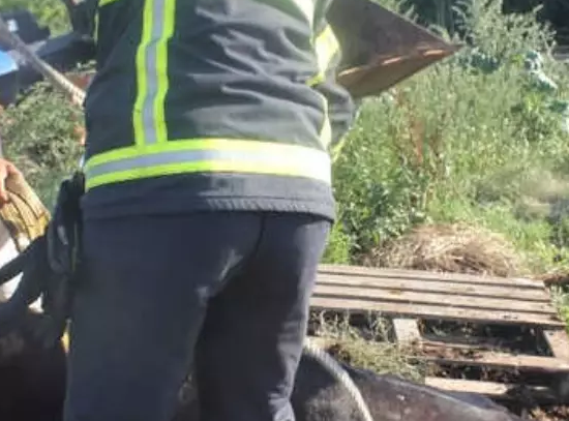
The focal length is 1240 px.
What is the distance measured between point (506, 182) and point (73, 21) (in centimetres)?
556

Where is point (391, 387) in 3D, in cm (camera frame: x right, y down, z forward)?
(33, 55, 386)

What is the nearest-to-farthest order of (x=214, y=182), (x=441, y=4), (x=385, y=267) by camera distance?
(x=214, y=182) → (x=385, y=267) → (x=441, y=4)

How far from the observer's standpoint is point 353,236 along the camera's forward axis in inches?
294

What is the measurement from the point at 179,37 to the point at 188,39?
2 cm

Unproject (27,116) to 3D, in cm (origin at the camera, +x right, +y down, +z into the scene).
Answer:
(-148, -54, 707)

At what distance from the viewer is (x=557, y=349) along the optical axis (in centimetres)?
578

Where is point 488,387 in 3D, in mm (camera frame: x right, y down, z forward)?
(896, 777, 5466)

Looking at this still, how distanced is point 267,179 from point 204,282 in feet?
0.85

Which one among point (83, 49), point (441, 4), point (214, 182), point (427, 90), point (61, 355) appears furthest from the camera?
point (441, 4)

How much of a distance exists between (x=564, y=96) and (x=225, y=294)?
7607 mm

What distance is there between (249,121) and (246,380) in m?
0.62

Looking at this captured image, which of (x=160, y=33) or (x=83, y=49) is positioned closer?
(x=160, y=33)

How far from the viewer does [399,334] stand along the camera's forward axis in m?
5.79

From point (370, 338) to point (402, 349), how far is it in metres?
0.30

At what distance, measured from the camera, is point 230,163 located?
2610 mm

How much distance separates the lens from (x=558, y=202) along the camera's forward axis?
8.54 meters

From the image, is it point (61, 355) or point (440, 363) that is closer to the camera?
point (61, 355)

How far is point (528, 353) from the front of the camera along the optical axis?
237 inches

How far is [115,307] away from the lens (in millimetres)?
2658

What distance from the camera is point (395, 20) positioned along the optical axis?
3.51 m

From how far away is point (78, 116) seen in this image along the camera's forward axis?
7.44 m

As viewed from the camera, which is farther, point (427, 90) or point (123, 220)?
point (427, 90)
